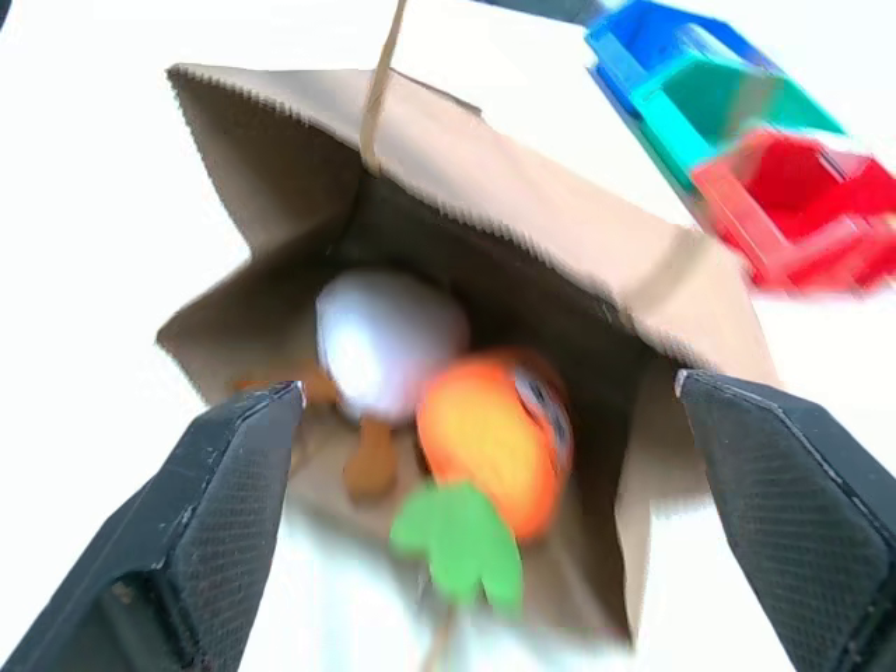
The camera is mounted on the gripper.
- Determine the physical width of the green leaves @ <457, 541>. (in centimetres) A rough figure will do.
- 3 cm
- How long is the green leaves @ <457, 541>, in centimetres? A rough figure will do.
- 5 cm
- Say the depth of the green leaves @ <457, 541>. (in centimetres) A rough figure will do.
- 17 cm
